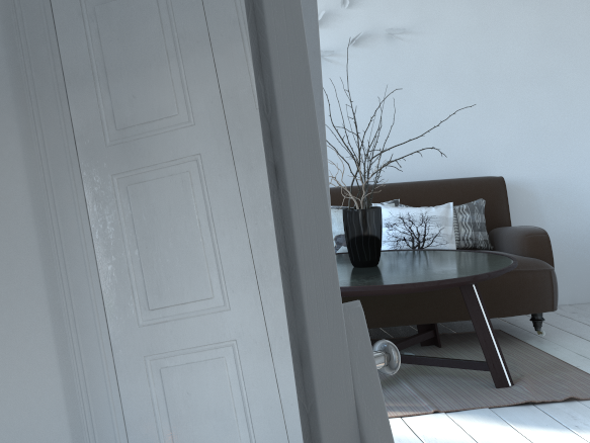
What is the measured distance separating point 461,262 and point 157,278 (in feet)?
11.8

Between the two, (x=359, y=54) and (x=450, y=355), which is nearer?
(x=450, y=355)

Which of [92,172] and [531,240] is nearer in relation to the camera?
[92,172]

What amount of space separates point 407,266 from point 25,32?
361 centimetres

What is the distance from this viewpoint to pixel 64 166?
548 millimetres

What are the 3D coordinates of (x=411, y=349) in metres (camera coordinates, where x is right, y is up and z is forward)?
(0.59, -0.65, 4.66)

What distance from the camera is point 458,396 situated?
3721mm

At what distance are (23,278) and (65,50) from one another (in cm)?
15

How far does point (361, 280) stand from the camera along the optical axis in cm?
371

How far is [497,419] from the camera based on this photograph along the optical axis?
3.40 m

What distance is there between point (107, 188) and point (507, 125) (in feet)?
17.1

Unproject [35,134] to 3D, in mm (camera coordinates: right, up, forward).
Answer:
(-158, 53, 536)

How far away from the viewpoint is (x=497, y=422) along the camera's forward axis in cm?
337

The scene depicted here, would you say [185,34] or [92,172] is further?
[185,34]

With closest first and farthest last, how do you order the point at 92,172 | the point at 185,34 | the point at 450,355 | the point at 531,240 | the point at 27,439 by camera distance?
the point at 27,439, the point at 92,172, the point at 185,34, the point at 450,355, the point at 531,240

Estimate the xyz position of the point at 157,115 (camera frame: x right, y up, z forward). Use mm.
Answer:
(-93, 71, 599)

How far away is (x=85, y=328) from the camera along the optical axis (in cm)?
55

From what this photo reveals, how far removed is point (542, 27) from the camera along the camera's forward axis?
18.2 ft

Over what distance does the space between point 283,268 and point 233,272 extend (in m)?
0.05

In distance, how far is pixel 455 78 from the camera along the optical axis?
18.0ft

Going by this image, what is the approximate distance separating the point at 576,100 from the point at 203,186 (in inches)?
211

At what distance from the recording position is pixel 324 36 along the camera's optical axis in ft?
17.6

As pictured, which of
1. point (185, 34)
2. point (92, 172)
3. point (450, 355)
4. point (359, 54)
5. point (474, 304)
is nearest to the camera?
point (92, 172)
